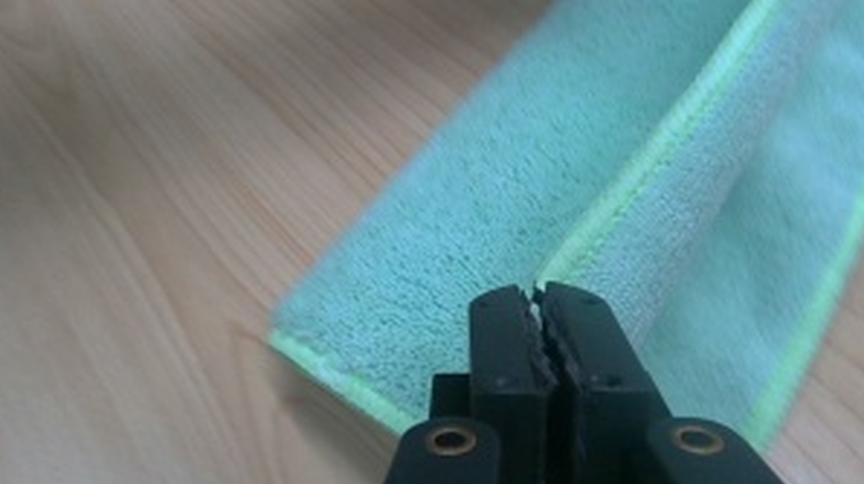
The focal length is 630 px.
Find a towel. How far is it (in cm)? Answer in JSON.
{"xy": [656, 169], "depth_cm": 15.7}
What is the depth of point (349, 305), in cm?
18.7
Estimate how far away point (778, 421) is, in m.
0.16
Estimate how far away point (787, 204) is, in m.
0.19
